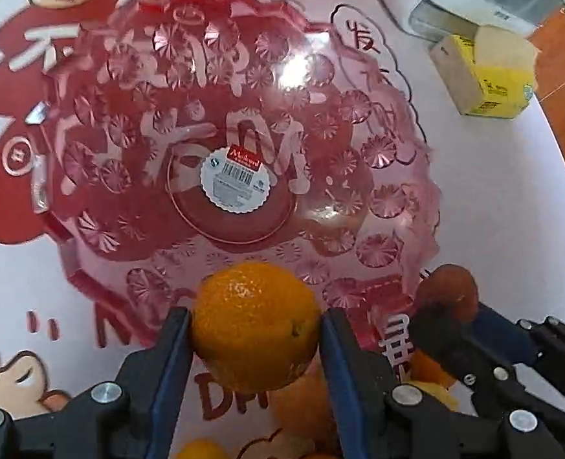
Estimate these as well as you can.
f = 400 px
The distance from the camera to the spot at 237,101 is 31.7cm.
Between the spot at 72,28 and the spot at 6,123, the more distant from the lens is the spot at 72,28.
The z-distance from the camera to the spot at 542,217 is 47.0cm.
